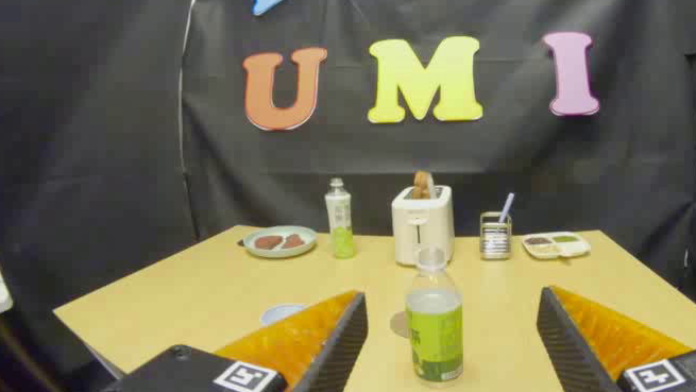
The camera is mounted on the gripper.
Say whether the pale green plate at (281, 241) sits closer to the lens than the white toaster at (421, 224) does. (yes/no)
No

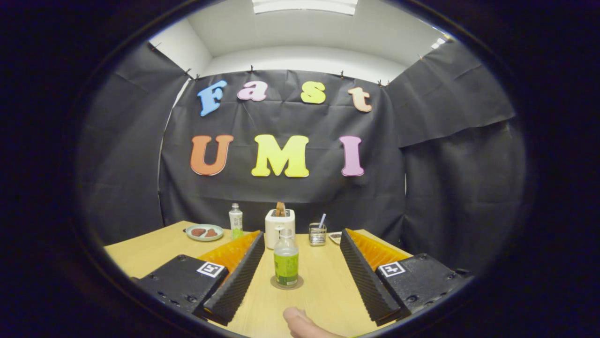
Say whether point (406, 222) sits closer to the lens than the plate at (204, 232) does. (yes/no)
No

